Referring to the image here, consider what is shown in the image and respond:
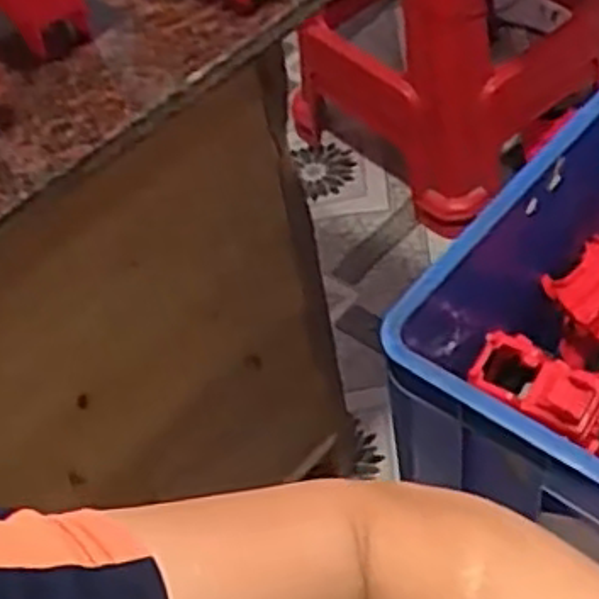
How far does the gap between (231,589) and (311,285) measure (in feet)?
2.051

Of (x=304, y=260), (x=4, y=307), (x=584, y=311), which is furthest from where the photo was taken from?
(x=584, y=311)

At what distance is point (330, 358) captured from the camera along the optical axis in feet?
3.189

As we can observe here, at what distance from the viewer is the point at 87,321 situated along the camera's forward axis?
72.6 centimetres

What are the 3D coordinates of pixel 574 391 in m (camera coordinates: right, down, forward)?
(0.271, 0.089, 0.922)

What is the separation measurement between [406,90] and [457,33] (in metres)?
0.177

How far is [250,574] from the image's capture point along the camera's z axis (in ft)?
0.969

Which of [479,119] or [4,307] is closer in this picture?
[4,307]

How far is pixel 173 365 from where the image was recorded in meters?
0.832

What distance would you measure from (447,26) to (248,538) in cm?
92.6

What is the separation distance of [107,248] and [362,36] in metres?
1.182

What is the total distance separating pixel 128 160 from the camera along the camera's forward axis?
2.082 ft

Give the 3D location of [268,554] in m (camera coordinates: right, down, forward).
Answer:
(-0.010, 0.082, 0.305)

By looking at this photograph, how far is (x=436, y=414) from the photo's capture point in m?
0.830

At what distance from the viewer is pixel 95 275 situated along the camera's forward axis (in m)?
0.703

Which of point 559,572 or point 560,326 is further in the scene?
point 560,326

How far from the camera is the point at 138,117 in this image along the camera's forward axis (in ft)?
2.011

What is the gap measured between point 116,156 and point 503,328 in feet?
1.819

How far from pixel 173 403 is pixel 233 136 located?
25.4 cm

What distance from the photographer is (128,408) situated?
0.808 meters

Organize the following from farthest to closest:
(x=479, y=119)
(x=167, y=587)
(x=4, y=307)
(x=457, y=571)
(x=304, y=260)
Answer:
(x=479, y=119) → (x=304, y=260) → (x=4, y=307) → (x=457, y=571) → (x=167, y=587)

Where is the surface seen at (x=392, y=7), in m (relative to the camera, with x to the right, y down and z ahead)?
(0.162, -0.483, 1.687)
